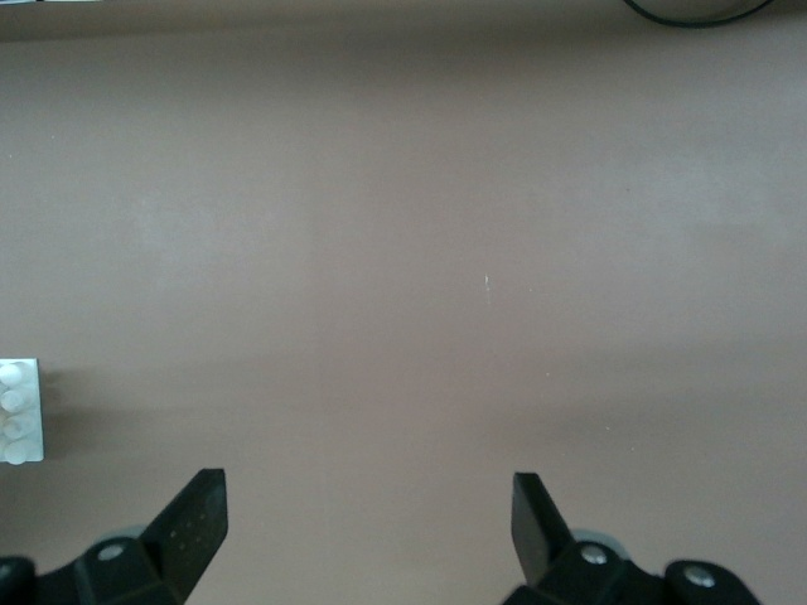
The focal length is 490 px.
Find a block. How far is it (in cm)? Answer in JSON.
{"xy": [20, 400], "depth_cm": 59.3}
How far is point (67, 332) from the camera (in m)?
0.596
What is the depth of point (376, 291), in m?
0.590
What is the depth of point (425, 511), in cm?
60.5
